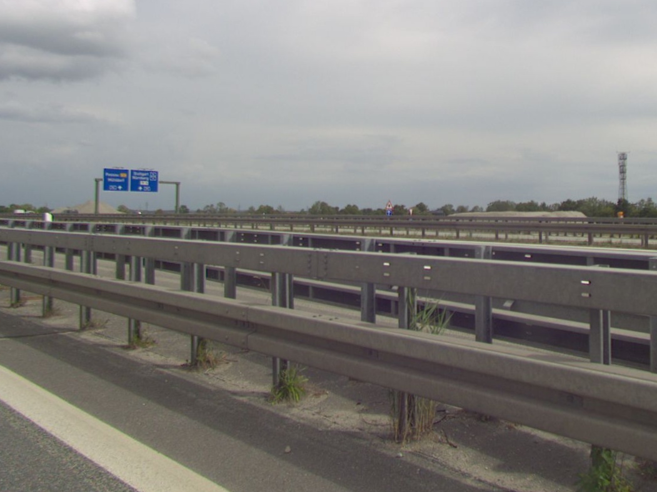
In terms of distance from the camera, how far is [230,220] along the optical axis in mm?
39504

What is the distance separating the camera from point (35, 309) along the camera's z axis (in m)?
10.4

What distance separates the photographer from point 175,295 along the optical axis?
37.8ft

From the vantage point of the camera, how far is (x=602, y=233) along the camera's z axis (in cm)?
1952

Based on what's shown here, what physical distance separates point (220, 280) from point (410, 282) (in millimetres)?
5063

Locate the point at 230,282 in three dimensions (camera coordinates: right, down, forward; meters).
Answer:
(-1.15, 0.42, 7.97)

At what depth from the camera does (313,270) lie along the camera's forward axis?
15.1 meters

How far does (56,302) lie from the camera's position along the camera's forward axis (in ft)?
36.2

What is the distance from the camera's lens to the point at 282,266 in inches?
641

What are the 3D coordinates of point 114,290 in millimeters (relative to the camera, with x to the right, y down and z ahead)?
(-3952, 779, 12641)

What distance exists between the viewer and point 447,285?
37.4ft

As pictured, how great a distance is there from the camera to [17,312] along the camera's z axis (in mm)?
10011

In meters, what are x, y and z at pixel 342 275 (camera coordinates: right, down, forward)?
(0.34, 0.61, 13.71)

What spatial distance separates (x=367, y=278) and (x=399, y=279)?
0.78 m
